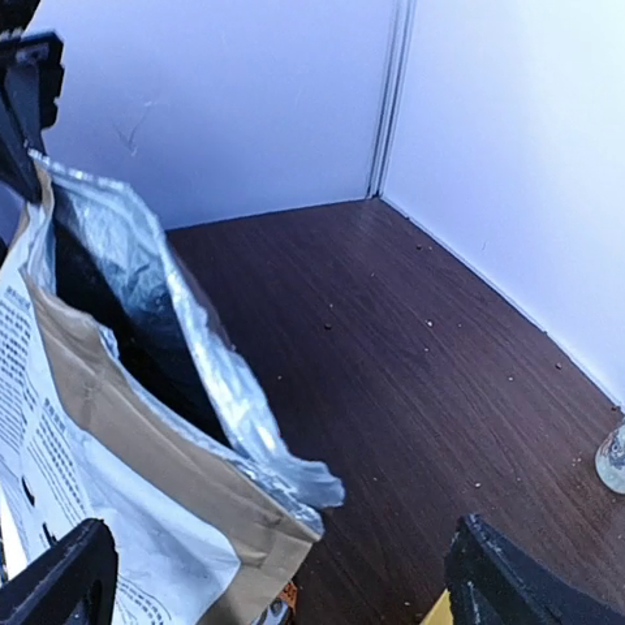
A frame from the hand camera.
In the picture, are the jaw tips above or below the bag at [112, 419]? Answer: Below.
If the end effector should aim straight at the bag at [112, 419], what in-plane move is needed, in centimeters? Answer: Left: 4.2 centimeters and up: 2.1 centimeters.
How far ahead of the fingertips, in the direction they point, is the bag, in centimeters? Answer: 2.0 centimeters.
